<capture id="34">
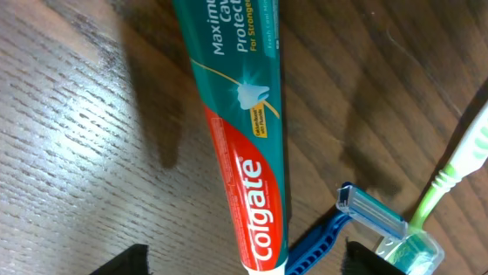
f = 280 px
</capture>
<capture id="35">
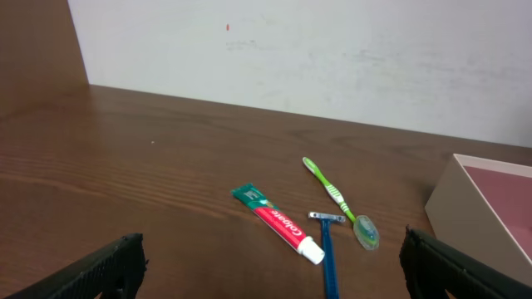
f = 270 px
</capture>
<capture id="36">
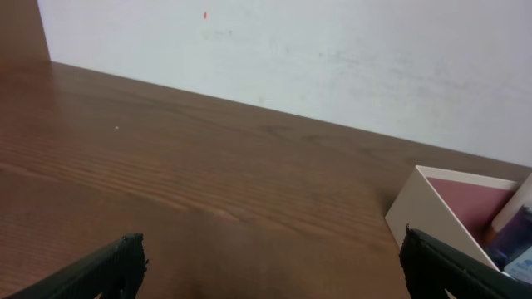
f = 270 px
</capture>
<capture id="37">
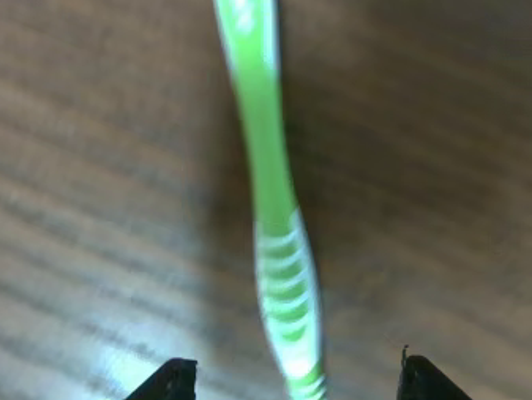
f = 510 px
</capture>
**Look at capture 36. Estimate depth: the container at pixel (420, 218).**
roughly 29.4 centimeters

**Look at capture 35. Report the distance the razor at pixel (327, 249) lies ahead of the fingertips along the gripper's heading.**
roughly 14.6 centimeters

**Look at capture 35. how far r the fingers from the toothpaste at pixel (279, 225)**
roughly 21.6 centimeters

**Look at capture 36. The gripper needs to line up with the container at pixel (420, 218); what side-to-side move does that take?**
right 16.7 centimeters

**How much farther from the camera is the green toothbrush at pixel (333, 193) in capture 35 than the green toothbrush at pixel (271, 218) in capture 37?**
24.2 centimeters

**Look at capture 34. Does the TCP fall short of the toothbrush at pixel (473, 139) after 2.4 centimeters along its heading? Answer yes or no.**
yes

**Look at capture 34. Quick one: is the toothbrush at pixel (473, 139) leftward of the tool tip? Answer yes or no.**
no

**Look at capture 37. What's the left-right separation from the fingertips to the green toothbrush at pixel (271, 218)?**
left 0.3 centimeters

